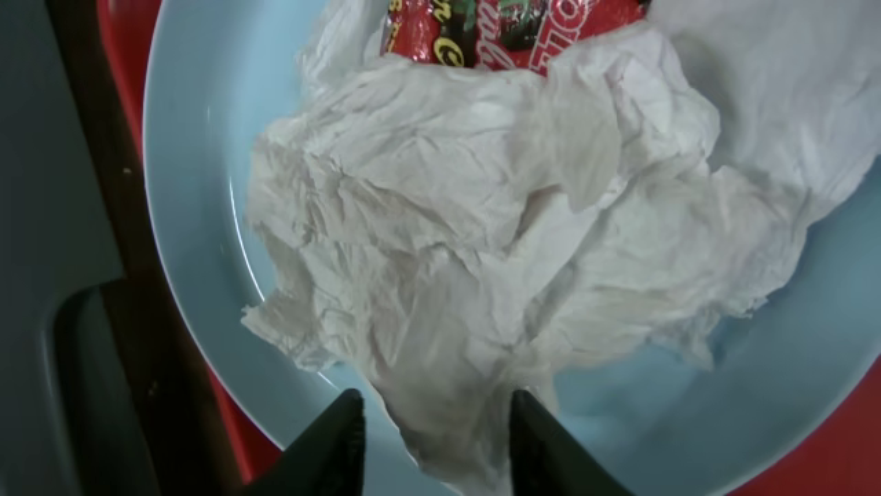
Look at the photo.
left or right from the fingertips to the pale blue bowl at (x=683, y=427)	right
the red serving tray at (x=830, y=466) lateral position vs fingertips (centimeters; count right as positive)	9.3
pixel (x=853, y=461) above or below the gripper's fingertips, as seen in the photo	below
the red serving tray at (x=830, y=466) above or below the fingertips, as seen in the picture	below
